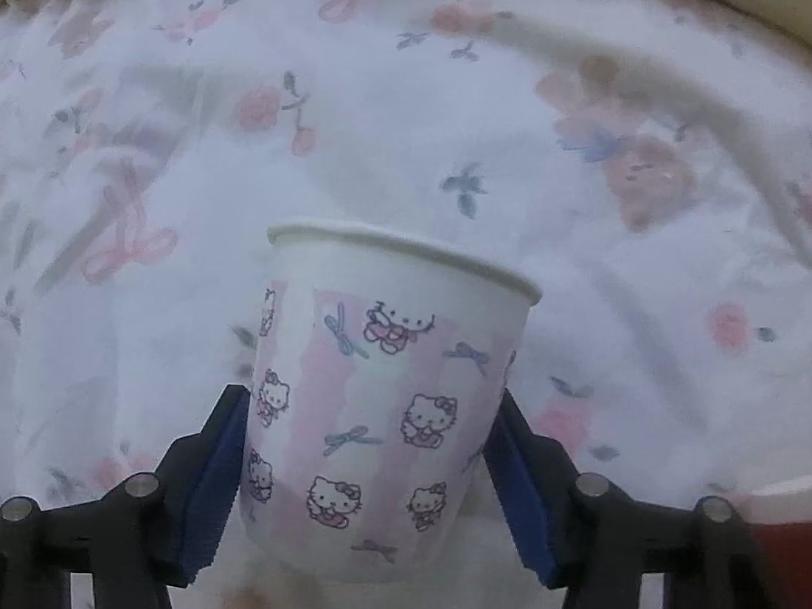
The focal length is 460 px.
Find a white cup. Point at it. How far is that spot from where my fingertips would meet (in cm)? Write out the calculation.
Where the fingertips would meet: at (363, 399), depth ≈ 13.1 cm
White cup: at (380, 404), depth ≈ 7.7 cm
Forward = object depth - fingertip depth = 7.7 - 13.1 = -5.4 cm
Right of the fingertips ≈ 0.3 cm
Down from the fingertips ≈ -1.4 cm
Distance = √(forward² + right² + down²) = √((-5.4)² + 0.3² + (-1.4)²) = 5.6 cm
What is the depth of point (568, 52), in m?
0.17
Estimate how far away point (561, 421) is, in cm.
13.2
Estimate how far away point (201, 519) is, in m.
0.07
